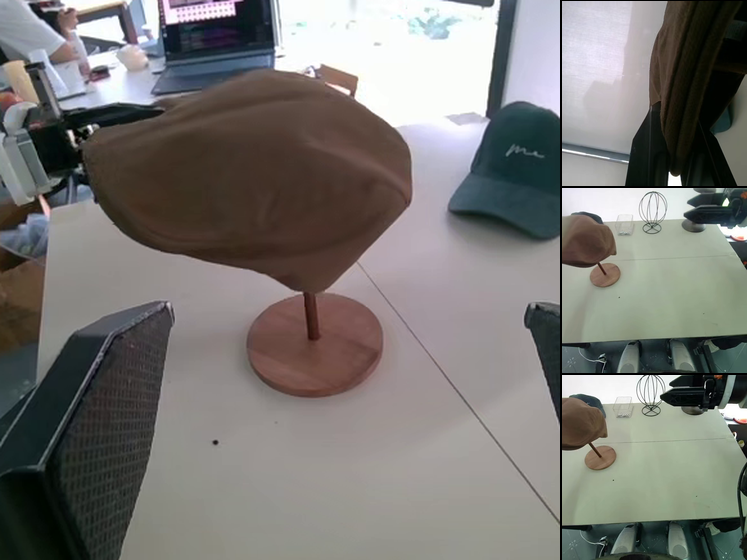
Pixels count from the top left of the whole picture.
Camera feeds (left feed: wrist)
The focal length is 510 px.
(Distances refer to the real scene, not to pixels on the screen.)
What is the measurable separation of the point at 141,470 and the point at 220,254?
29.7 centimetres

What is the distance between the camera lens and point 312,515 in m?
0.379

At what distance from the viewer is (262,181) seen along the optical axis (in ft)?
1.163

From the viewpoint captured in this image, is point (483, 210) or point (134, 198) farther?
point (483, 210)

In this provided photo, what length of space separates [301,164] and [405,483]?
25.7 centimetres

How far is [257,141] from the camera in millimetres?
347

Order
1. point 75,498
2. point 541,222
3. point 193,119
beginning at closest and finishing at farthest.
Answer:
1. point 75,498
2. point 193,119
3. point 541,222

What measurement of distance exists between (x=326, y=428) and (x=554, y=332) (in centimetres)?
36.9

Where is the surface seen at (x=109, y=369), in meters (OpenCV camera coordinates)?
(-0.024, 0.013, 0.071)

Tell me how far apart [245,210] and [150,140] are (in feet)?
0.266

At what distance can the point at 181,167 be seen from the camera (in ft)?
1.151

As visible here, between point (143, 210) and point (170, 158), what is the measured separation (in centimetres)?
4.3

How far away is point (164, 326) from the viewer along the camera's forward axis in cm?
10.0

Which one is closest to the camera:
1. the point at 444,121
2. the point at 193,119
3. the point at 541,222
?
the point at 193,119

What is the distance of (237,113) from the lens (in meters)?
0.353

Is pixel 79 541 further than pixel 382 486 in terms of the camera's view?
No

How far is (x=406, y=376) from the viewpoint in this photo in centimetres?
48.0

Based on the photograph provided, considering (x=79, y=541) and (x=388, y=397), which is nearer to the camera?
(x=79, y=541)

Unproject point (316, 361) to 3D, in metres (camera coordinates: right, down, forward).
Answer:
(0.036, 0.080, 0.494)

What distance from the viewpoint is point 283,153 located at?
349mm

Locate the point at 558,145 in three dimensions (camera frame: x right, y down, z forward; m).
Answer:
(0.380, -0.183, 0.690)

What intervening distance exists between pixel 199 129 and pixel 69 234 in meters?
0.506

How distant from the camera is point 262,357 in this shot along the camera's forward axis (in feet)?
1.659
